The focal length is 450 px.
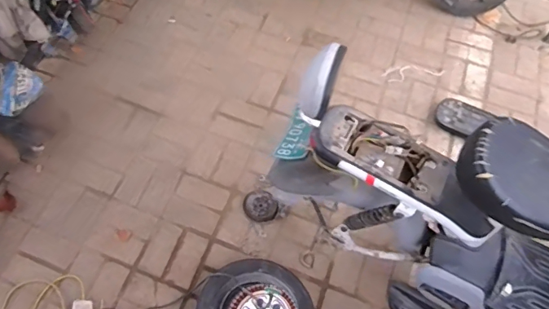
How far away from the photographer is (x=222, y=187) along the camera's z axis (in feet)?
5.232

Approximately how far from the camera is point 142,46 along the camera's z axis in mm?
1893

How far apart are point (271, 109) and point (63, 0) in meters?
0.917

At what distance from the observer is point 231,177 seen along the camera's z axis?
1.620 m

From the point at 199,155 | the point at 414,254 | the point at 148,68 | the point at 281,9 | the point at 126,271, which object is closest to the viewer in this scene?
the point at 414,254

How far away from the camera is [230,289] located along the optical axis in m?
1.345

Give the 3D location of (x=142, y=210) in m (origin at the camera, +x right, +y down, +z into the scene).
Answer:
(-0.456, 0.194, 1.517)

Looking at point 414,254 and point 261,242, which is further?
point 261,242

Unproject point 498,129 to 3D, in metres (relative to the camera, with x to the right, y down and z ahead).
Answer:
(0.442, -0.050, 0.979)

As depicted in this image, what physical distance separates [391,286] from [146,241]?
792mm

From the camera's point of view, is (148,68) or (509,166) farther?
(148,68)

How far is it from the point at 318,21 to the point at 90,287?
1437 millimetres

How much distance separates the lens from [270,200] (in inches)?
60.97

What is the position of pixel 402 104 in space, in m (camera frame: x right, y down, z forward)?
(0.501, -0.197, 1.899)

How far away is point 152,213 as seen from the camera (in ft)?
4.983

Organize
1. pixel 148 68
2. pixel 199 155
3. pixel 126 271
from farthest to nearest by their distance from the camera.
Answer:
pixel 148 68
pixel 199 155
pixel 126 271

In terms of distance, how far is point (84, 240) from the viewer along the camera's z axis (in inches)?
56.85

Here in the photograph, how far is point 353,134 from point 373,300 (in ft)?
2.074

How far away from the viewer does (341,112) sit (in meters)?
1.122

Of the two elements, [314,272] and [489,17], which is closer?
[314,272]

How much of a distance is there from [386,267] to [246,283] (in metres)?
0.459

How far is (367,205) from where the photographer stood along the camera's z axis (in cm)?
119.7

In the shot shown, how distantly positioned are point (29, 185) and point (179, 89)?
26.32 inches
